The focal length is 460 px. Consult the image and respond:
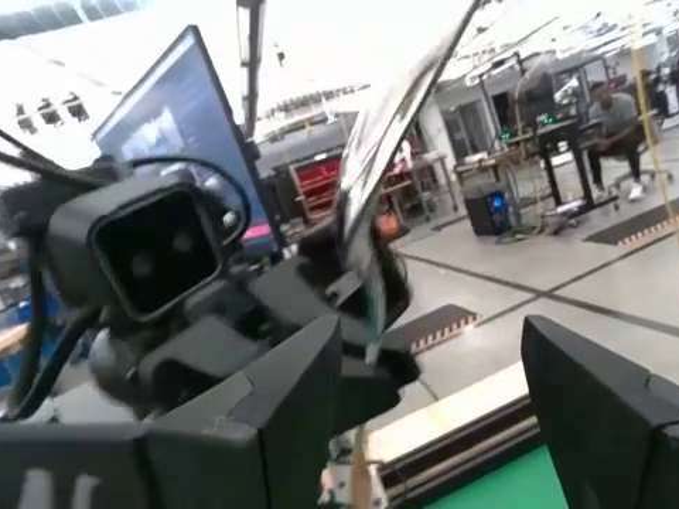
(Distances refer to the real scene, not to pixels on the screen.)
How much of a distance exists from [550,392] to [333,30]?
17.694 feet

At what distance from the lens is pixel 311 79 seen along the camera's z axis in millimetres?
5180

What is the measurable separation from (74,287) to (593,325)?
2611 millimetres

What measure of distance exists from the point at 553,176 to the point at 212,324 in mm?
4882

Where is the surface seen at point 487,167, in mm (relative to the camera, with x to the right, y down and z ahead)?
(1663, -976, 5029)

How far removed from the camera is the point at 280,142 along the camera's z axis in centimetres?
532.5

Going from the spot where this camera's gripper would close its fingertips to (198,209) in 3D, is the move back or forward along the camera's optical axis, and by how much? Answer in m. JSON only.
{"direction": "forward", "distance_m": 0.087}

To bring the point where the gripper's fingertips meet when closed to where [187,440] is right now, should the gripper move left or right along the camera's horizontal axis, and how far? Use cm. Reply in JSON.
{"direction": "left", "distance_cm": 3.5}

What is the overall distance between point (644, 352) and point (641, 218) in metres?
2.154

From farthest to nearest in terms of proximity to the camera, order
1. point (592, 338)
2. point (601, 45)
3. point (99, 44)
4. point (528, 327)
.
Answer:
point (601, 45)
point (99, 44)
point (592, 338)
point (528, 327)

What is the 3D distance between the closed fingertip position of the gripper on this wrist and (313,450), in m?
0.040

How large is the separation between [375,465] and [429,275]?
390.4 cm

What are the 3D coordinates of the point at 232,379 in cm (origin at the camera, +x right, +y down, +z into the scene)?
(-1.6, 1.9, 7.3)

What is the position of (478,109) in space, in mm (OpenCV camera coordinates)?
(1630, -1692, 5234)

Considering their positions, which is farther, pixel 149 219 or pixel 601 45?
pixel 601 45

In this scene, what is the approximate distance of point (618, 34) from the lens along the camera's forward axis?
484.9 centimetres

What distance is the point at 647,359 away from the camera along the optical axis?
6.179 ft

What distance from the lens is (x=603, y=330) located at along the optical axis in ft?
7.413

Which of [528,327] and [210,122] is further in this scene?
[210,122]

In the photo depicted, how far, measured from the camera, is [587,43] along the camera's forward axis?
193.94 inches

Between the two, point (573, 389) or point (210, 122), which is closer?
point (573, 389)

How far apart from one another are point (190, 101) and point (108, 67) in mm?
3409

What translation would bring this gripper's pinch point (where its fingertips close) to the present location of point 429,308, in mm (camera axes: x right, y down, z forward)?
(674, 400, 3387)

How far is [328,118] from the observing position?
5.323m

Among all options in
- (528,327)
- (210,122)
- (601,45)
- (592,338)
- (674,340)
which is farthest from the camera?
(601,45)

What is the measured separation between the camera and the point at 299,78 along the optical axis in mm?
5168

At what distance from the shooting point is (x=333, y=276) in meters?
0.210
